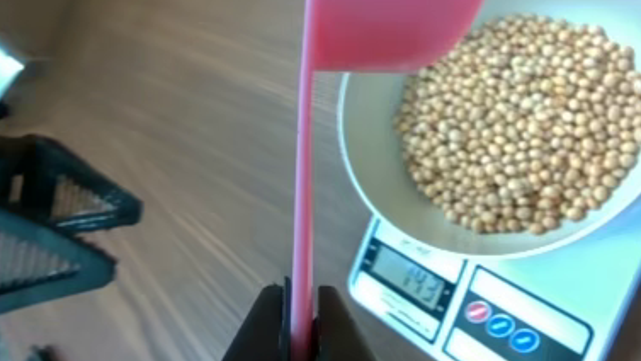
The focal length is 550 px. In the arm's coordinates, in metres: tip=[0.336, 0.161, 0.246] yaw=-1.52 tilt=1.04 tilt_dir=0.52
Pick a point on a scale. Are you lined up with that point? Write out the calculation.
Scale: at (514, 320)
Where the gripper would land, going straight down: (603, 356)
Gap right in the picture ≈ -0.040 m
Gap up in the picture ≈ 0.018 m
Picture right, in the arm's axes = (cos(yaw), sin(yaw)) = (cos(-1.52), sin(-1.52)) = (0.051, -0.999)
Picture up, in the arm's axes = (-sin(yaw), cos(yaw)) = (0.999, 0.051)
Move = gap right · picture right + gap up · picture up = -0.040 · (0.051, -0.999) + 0.018 · (0.999, 0.051) = (0.016, 0.041) m
New position = tip + move = (0.336, 0.161) + (0.016, 0.041) = (0.352, 0.202) m
Length of the move = √(0.016² + 0.041²) = 0.044 m
Lined up (within 0.02 m)? 0.044 ≥ 0.02, so no
